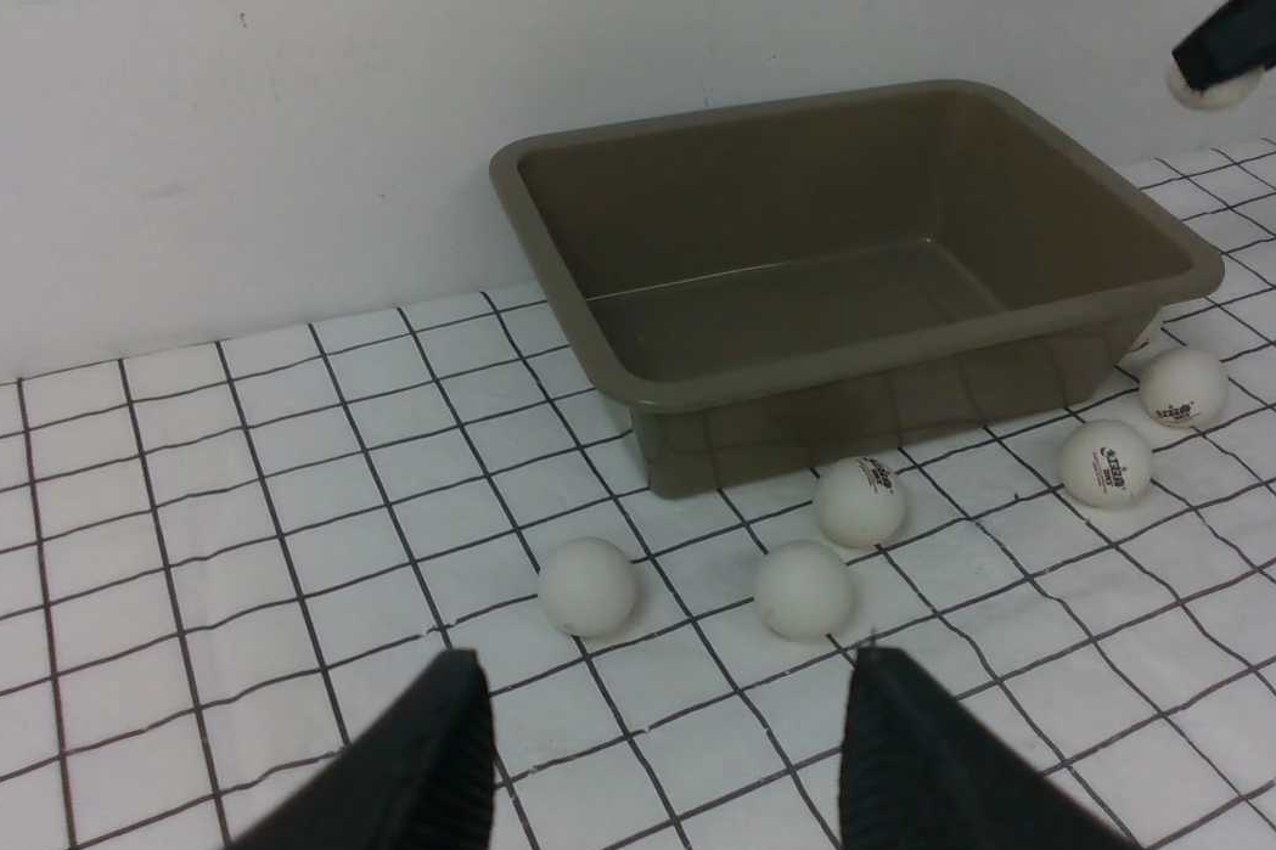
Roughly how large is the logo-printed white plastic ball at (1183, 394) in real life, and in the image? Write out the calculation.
Real size ≈ 3.9 cm
Endpoints: (1183, 348), (1183, 427)
Apparent size = 427 - 348 = 79 px
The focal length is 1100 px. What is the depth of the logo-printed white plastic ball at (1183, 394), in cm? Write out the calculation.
Depth = focal length · real size / apparent size = 1100 · 3.9 / 79 = 54.3 cm
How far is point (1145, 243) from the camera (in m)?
0.538
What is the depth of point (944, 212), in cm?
67.4
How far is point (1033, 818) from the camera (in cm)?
8.1
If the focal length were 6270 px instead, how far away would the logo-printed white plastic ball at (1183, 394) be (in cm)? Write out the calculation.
Depth = focal length · real size / apparent size = 6270 · 3.9 / 79 = 309.5 cm
